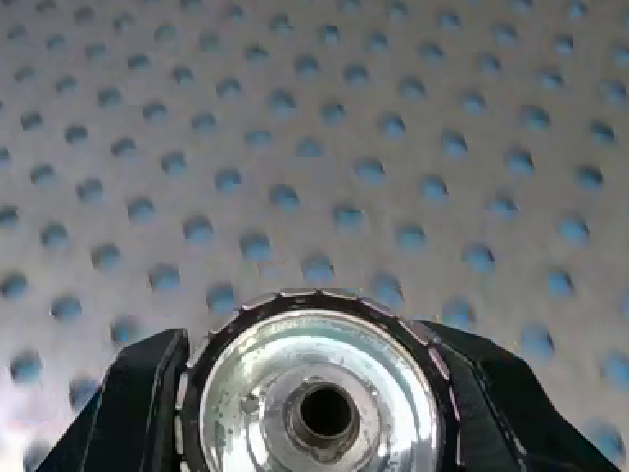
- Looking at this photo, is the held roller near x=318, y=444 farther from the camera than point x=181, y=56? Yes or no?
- No
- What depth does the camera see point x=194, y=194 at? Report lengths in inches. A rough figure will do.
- It's about 6 inches away.
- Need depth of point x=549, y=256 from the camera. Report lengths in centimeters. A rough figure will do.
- Close to 14 centimeters.
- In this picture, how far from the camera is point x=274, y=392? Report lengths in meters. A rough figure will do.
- I'd say 0.08 meters.
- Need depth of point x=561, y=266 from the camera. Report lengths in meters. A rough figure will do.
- 0.14 meters from the camera.
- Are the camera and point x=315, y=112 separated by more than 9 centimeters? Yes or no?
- Yes
